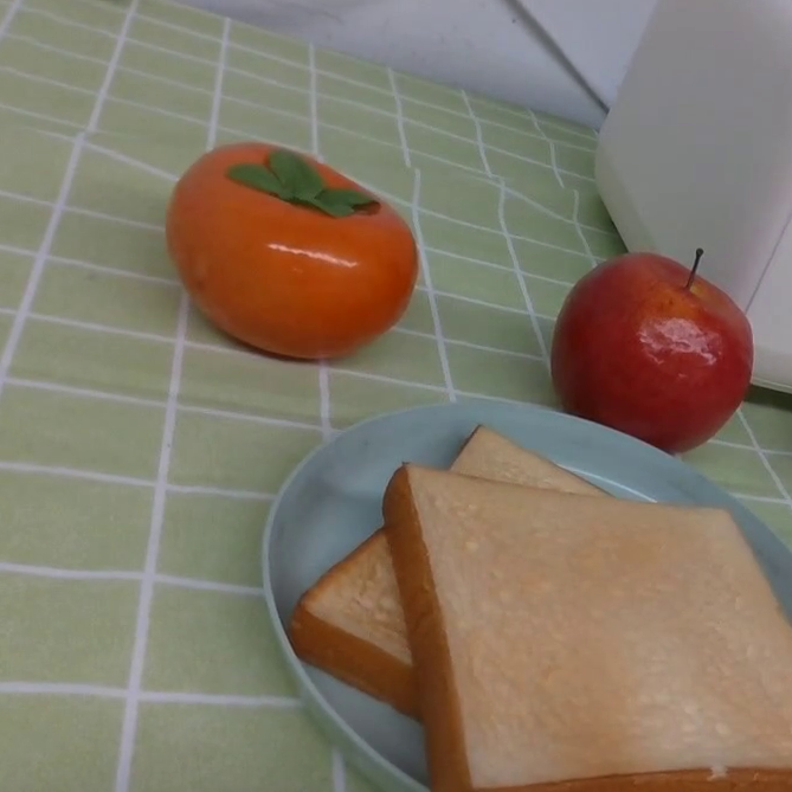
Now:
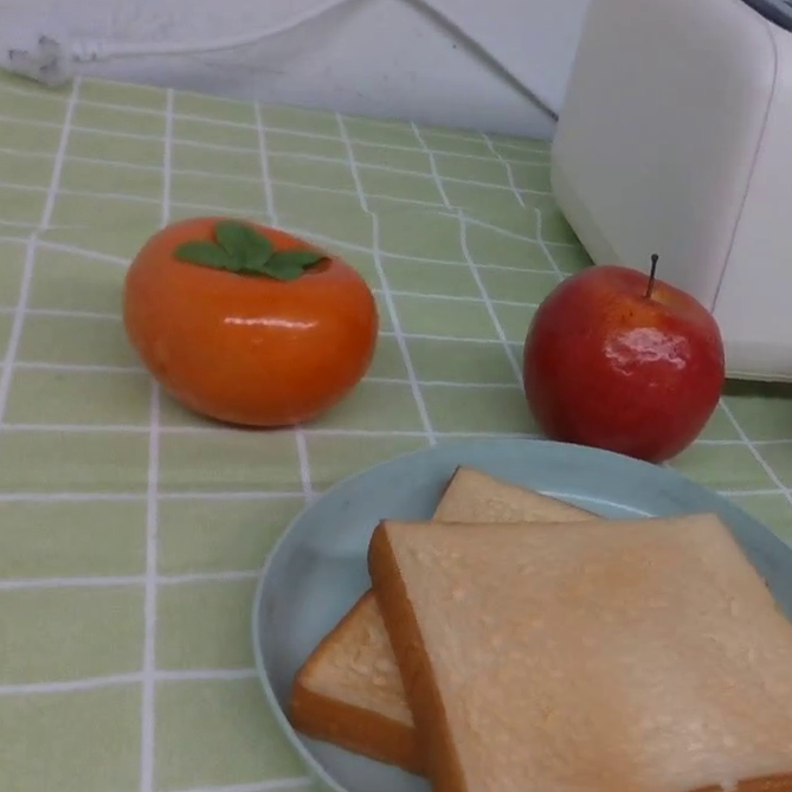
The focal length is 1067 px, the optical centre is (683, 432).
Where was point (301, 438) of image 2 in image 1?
[324, 374]
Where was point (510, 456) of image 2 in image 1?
[530, 423]
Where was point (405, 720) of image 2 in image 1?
[404, 658]
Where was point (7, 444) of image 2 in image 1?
[32, 332]
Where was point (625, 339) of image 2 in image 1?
[661, 326]
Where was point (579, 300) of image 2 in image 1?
[619, 282]
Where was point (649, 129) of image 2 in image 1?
[706, 127]
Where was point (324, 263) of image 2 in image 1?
[374, 206]
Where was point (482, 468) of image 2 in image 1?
[501, 430]
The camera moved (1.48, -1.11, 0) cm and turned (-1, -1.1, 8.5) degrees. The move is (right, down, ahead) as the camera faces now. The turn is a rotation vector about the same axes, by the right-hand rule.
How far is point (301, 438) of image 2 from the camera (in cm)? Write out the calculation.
Same point in image 1: (324, 374)
Lens distortion: small
Without the rotation = (324, 374) rotated by (1, 1.1, -8.5) degrees = (340, 408)
Parallax in x = 340 - 301 = 39 px
Pixels from centre = 340 - 683 = -343 px
Depth = (focal length × move right - pixels from centre × move ahead) / parallax = (1067 × 1.48 - (-343) × 0) / 39 = (1579.16 - 0) / 39 = 1579.16 / 39 = 40.5 cm
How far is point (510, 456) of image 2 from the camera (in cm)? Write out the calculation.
Same point in image 1: (530, 423)
Lens distortion: small
Without the rotation = (530, 423) rotated by (1, 1.1, -8.5) degrees = (550, 426)
Parallax in x = 550 - 510 = 40 px
Pixels from centre = 550 - 683 = -133 px
Depth = (focal length × move right - pixels from centre × move ahead) / parallax = (1067 × 1.48 - (-133) × 0) / 40 = (1579.16 - 0) / 40 = 1579.16 / 40 = 39.5 cm
